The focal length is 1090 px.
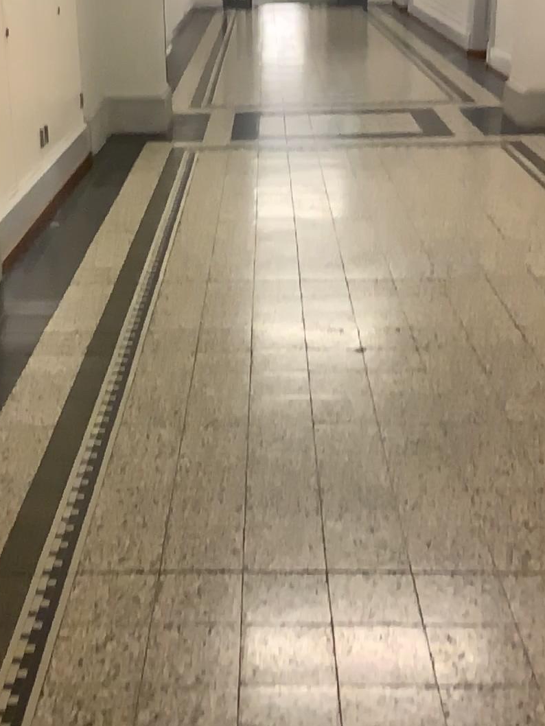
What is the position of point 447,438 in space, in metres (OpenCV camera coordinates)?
(0.53, 0.23, 3.40)

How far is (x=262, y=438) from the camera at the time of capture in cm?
343

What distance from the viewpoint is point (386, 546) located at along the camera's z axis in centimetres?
283

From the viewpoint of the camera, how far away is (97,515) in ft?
9.79

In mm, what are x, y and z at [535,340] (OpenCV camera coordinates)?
(983, -86, 4152)

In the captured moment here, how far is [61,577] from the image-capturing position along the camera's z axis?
2.70m

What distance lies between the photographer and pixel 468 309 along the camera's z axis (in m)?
4.46

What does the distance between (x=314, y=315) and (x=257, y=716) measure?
2.38m

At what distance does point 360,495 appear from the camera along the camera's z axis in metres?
3.08

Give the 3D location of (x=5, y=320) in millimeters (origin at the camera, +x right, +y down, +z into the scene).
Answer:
(-1086, -173, 4415)

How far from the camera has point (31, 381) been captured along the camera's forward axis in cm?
384

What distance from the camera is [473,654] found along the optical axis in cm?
243

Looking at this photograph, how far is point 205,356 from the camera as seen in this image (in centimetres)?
405
